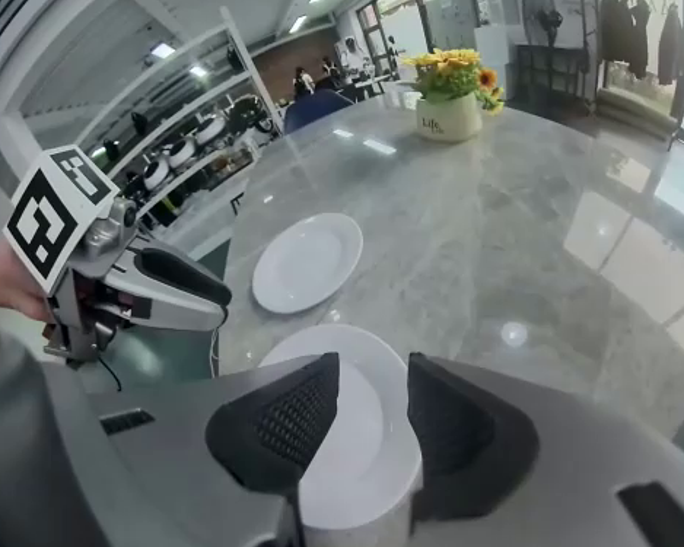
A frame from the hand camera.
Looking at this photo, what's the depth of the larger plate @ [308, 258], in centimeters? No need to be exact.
28
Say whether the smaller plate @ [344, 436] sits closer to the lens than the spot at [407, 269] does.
yes
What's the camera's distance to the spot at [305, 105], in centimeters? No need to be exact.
95
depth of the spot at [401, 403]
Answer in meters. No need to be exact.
0.13
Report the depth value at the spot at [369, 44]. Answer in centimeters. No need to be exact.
302
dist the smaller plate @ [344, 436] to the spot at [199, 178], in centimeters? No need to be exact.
266
